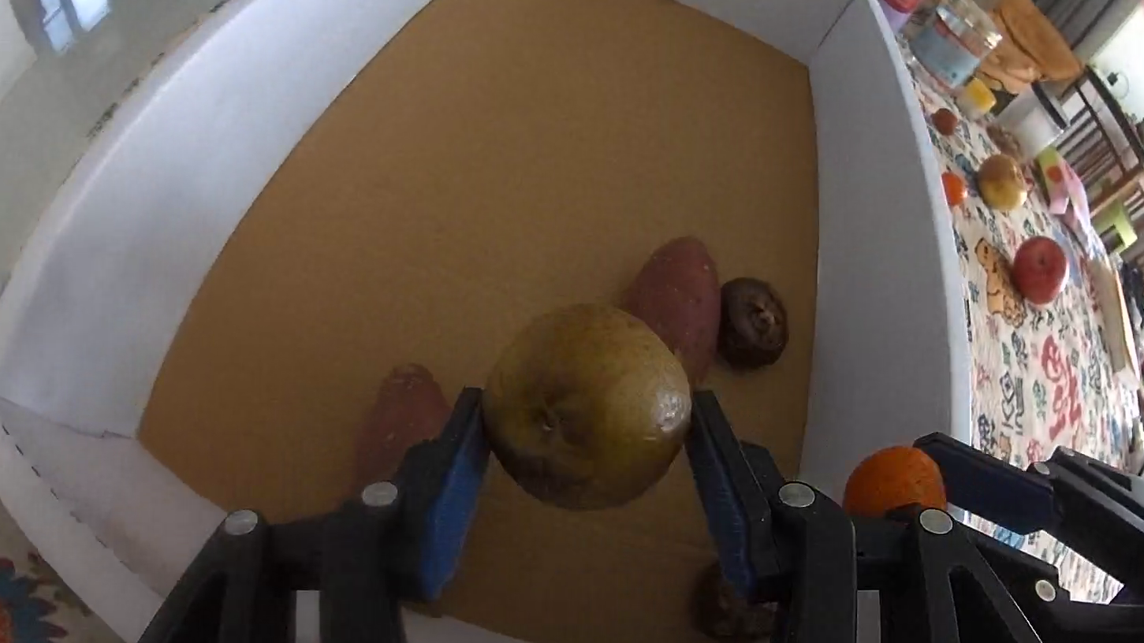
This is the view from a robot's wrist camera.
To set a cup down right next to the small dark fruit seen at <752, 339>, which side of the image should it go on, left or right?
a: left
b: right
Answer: b
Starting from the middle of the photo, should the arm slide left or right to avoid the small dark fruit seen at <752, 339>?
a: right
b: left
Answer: b
